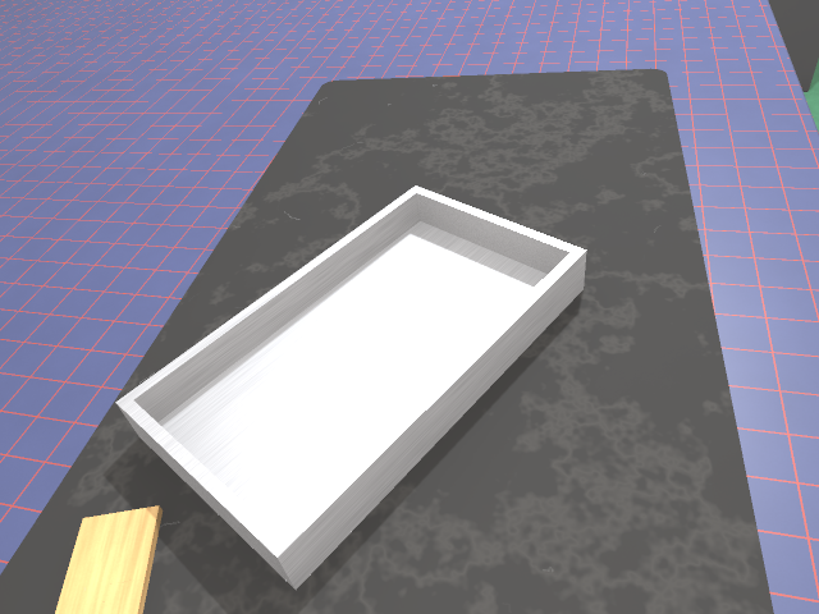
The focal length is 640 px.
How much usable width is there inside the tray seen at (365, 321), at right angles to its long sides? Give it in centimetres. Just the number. 10.5
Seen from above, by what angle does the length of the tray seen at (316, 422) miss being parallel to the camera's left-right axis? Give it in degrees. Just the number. 48
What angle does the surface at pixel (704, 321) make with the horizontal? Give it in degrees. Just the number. 0
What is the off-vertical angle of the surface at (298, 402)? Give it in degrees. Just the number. 90
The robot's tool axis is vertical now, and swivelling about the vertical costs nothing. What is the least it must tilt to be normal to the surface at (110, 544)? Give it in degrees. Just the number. 0
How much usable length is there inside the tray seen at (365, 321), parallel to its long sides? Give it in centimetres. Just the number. 19.5
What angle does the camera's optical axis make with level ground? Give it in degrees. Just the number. 42
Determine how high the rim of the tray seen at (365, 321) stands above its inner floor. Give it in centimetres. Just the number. 2.1
